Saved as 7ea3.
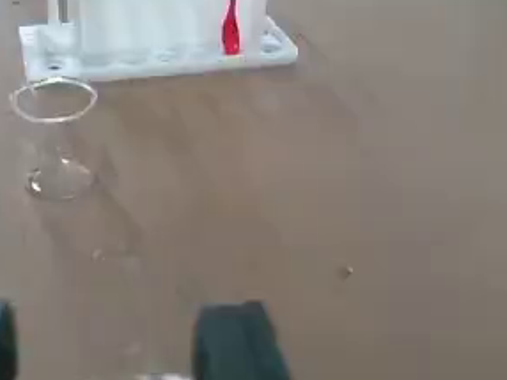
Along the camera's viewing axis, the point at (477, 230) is 16.4 inches out.
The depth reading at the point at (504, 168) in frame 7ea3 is 18.4 inches.
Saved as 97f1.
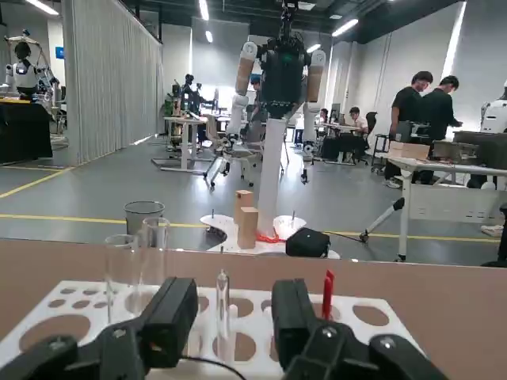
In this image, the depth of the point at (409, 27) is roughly 238.5 inches.
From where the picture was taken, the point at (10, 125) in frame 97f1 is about 145.3 inches away.
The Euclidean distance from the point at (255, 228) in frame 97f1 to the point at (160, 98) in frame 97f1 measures 268.2 inches.
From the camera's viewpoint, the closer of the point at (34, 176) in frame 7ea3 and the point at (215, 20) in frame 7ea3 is the point at (34, 176) in frame 7ea3.
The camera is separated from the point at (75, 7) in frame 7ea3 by 19.0 inches.
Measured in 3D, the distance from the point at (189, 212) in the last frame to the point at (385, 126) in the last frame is 209.5 inches.
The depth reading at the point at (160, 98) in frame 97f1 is 303.4 inches.
